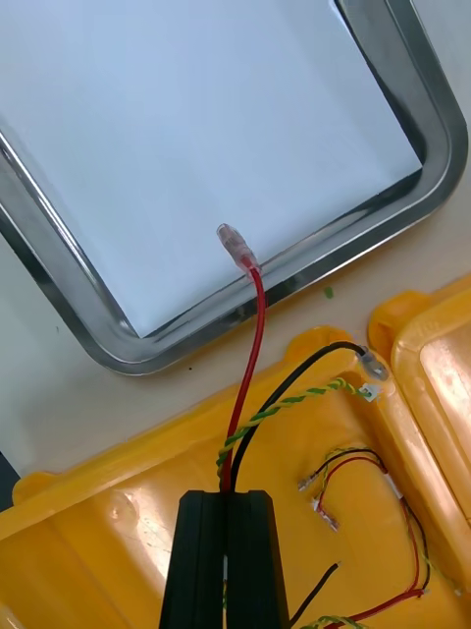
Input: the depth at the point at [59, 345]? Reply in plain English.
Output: Estimated at 11.2 in.
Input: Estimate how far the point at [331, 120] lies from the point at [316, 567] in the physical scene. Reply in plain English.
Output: About 13.1 in.
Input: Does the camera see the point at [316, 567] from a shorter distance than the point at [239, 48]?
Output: no
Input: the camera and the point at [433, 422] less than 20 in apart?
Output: yes
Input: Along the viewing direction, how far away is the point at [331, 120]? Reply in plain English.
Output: Around 9.2 in.
